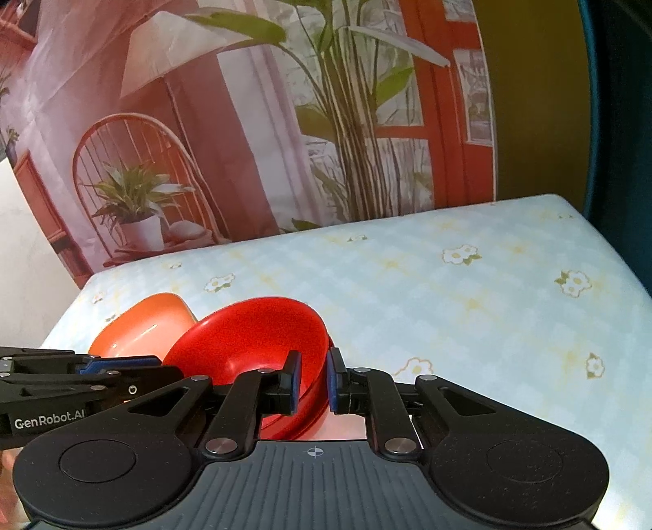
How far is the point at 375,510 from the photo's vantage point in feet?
0.130

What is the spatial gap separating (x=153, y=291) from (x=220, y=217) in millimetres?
201

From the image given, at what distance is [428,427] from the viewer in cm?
7.1

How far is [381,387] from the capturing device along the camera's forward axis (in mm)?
83

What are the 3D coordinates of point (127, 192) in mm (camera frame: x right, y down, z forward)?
(-404, -202, 561)

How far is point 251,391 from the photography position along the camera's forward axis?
82mm

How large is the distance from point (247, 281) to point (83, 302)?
1.369ft

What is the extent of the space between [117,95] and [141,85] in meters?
0.068

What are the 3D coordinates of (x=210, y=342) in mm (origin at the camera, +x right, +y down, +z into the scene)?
(-74, 42, 211)

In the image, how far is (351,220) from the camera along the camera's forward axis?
1.688 feet

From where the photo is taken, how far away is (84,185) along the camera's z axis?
56.7 centimetres

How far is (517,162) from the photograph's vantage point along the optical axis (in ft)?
1.207

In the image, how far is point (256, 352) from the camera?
0.726 ft

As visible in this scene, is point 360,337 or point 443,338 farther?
point 360,337

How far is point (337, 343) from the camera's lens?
0.267m

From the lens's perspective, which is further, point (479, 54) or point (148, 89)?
point (148, 89)

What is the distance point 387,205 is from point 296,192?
0.506ft

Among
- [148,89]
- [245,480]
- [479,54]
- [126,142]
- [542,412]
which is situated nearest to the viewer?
[245,480]

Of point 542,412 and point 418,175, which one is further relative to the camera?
point 418,175

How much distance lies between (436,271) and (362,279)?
80 millimetres

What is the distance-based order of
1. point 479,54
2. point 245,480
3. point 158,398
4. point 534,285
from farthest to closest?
1. point 479,54
2. point 534,285
3. point 158,398
4. point 245,480

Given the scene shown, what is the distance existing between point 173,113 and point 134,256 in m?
0.401

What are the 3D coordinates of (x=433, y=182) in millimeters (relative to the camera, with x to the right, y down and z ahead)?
(187, -156, 425)
